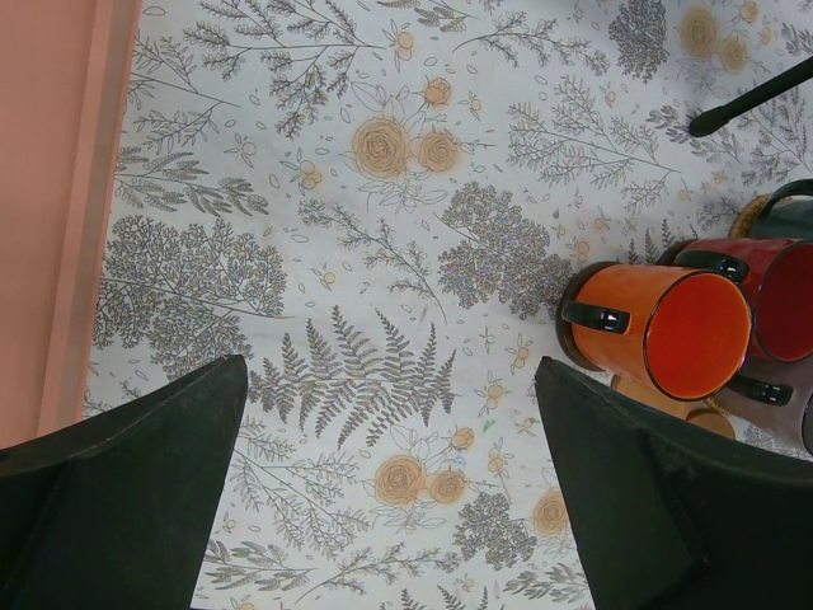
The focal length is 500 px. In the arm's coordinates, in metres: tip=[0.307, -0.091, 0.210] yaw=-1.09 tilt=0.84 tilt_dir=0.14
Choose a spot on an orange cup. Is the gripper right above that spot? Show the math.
Orange cup: at (665, 327)
Going straight down, the gripper lands at: (293, 309)
Error right in the image ~ 0.284 m
Error up in the image ~ -0.020 m
Image right, in the arm's axes = (cos(yaw), sin(yaw)) = (cos(-1.09), sin(-1.09)) = (0.462, -0.887)
Image up, in the arm's axes = (-sin(yaw), cos(yaw)) = (0.887, 0.462)
Move = error right * image right + error up * image up = 0.284 * (0.462, -0.887) + (-0.020) * (0.887, 0.462) = (0.113, -0.261) m
New position = tip + move = (0.307, -0.091) + (0.113, -0.261) = (0.420, -0.352) m
Distance to move = sqrt(0.113**2 + (-0.261)**2) = 0.284 m
Lined up (within 0.02 m)? 0.284 >= 0.02, so no
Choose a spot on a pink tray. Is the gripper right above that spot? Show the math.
Pink tray: at (66, 50)
Going straight down, the gripper lands at: (293, 309)
Error right in the image ~ -0.118 m
Error up in the image ~ 0.139 m
Image right, in the arm's axes = (cos(yaw), sin(yaw)) = (cos(-1.09), sin(-1.09)) = (0.462, -0.887)
Image up, in the arm's axes = (-sin(yaw), cos(yaw)) = (0.887, 0.462)
Move = error right * image right + error up * image up = -0.118 * (0.462, -0.887) + 0.139 * (0.887, 0.462) = (0.069, 0.169) m
New position = tip + move = (0.307, -0.091) + (0.069, 0.169) = (0.376, 0.078) m
Distance to move = sqrt(0.069**2 + 0.169**2) = 0.183 m
Lined up (within 0.02 m)? 0.183 >= 0.02, so no
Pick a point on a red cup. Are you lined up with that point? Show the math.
Red cup: at (789, 286)
Going straight down, the gripper lands at: (293, 309)
Error right in the image ~ 0.371 m
Error up in the image ~ 0.014 m
Image right, in the arm's axes = (cos(yaw), sin(yaw)) = (cos(-1.09), sin(-1.09)) = (0.462, -0.887)
Image up, in the arm's axes = (-sin(yaw), cos(yaw)) = (0.887, 0.462)
Move = error right * image right + error up * image up = 0.371 * (0.462, -0.887) + 0.014 * (0.887, 0.462) = (0.184, -0.323) m
New position = tip + move = (0.307, -0.091) + (0.184, -0.323) = (0.491, -0.414) m
Distance to move = sqrt(0.184**2 + (-0.323)**2) = 0.372 m
Lined up (within 0.02 m)? 0.372 >= 0.02, so no
